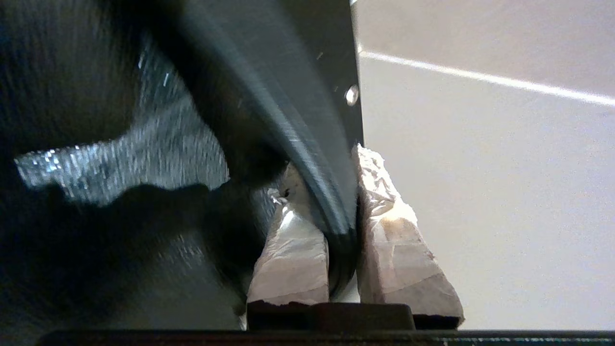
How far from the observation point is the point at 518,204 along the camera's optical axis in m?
0.328

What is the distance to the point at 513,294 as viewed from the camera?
30.6 centimetres

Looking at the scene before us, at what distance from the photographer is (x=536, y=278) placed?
303 millimetres

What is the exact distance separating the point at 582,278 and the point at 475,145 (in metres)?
0.162

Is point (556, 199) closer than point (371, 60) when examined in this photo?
Yes

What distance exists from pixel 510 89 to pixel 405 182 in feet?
0.539

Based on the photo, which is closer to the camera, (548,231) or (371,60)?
(548,231)

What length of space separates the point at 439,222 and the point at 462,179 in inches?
2.21

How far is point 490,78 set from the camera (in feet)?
1.237

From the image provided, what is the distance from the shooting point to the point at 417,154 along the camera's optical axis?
386mm

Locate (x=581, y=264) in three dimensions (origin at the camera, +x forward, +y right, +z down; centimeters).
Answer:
(29.3, 25.8, 8.5)

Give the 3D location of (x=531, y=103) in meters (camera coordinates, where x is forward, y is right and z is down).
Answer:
(0.352, 0.253, -0.081)

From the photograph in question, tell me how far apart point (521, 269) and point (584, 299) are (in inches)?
2.03

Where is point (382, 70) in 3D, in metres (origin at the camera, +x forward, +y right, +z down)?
(0.442, 0.103, -0.147)

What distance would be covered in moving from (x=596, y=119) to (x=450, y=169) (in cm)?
14.9

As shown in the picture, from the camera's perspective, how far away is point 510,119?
0.356 meters

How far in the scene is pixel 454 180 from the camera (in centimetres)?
36.0

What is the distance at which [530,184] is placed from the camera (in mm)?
329

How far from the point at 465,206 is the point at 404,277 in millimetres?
307

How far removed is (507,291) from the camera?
12.16 inches
